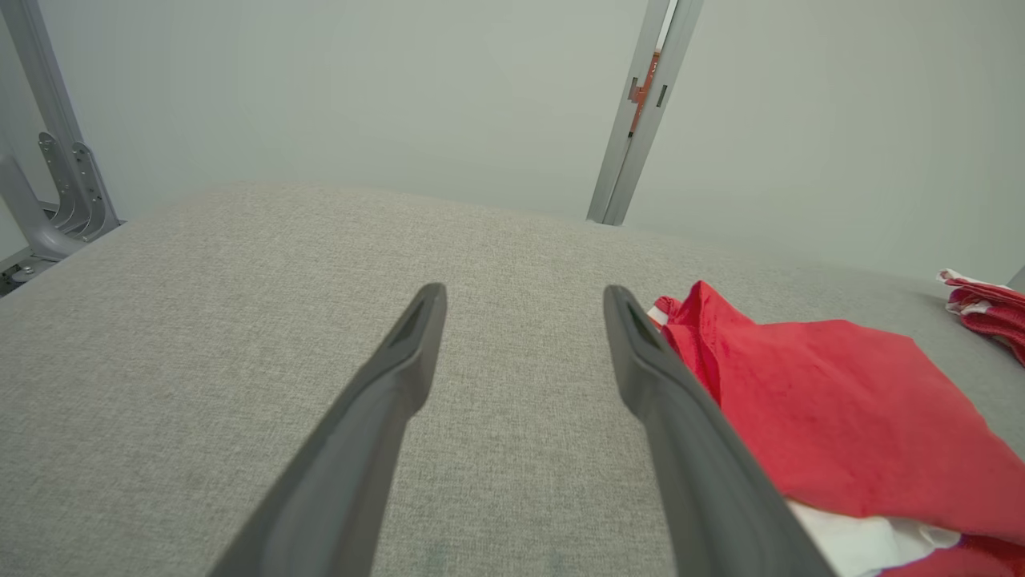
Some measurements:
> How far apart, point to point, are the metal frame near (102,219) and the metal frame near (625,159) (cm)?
103.4 cm.
